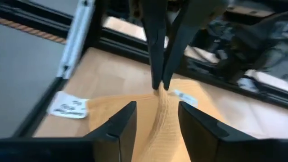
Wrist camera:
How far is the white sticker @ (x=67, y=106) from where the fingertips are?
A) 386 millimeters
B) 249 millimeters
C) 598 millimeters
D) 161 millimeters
D
